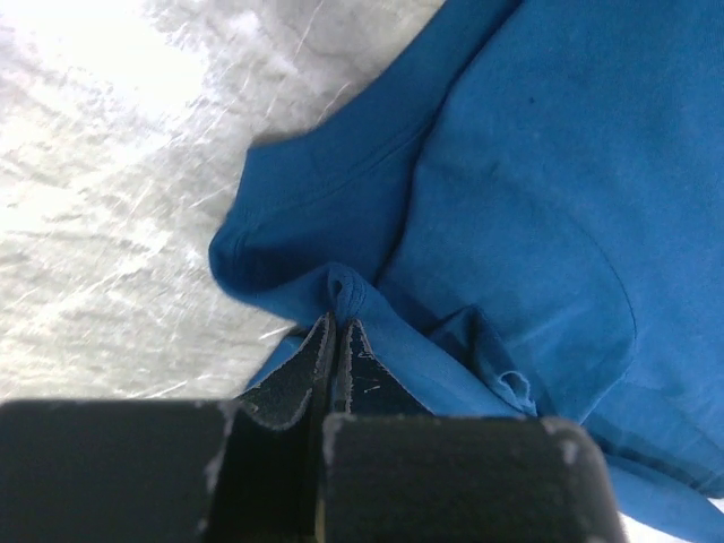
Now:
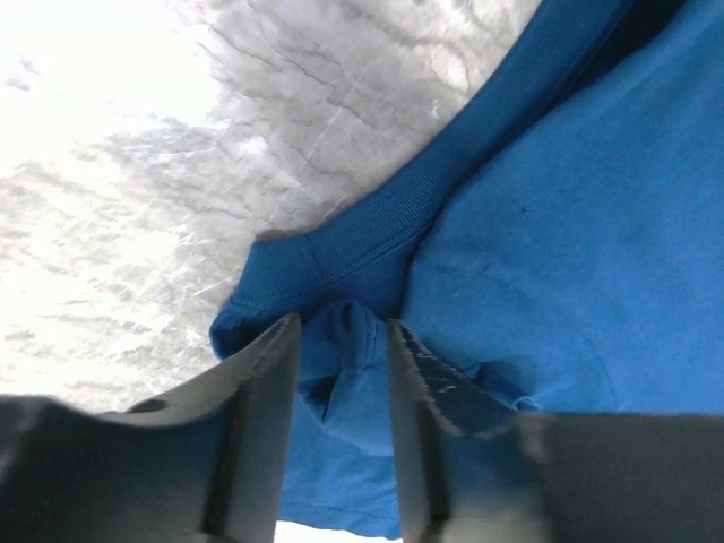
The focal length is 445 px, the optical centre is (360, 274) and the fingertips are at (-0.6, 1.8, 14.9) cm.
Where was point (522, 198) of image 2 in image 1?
[530, 84]
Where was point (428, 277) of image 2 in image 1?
[433, 182]
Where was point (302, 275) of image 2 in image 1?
[302, 182]
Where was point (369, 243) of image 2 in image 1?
[370, 144]
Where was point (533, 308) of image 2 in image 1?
[546, 217]
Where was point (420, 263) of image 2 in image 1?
[425, 164]
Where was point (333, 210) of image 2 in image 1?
[333, 103]
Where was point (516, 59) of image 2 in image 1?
out of view
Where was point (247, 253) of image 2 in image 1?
[244, 157]
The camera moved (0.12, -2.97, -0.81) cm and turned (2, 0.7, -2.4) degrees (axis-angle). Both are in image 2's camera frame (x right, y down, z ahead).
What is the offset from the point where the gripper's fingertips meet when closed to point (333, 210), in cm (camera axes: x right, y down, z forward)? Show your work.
In image 1: (333, 103)
Lens distortion: small
Without the rotation = (333, 103) rotated by (-2, -0.7, 2.4) degrees = (335, 119)
Shift in y = 119 - 210 = -91 px
Pixels from centre = 119 - 274 = -155 px
Depth = (focal length * move down - pixels from centre * move ahead) / shift = (445 * (-2.97) - (-155) * (-0.81)) / (-91) = (-1321.65 - 125.55) / (-91) = -1447.2 / (-91) = 15.9 cm
Right of the camera = (x - centre x) * depth / focal length = (333 - 360) * 15.9 / 445 = -1.0 cm
Down from the camera = (y - centre y) * depth / focal length = (210 - 274) * 15.9 / 445 = -2.3 cm
Offset = (right, down, depth) - fingertips = (-1.0, -2.3, 15.9) - (-0.6, 1.8, 14.9) = (-0.4, -4.1, 1.0) cm
Between the fingers? no
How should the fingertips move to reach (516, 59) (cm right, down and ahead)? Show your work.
In image 1: out of view, so can't triangulate
Depth by eye ~ 13.1 cm
Right of the camera = (x - centre x) * depth / focal length = (516 - 360) * 13.1 / 445 = 4.6 cm
Down from the camera = (y - centre y) * depth / focal length = (59 - 274) * 13.1 / 445 = -6.3 cm
Offset = (right, down, depth) - fingertips = (4.6, -6.3, 13.1) - (-0.6, 1.8, 14.9) = (5.2, -8.1, -1.8) cm
Between the fingers? no
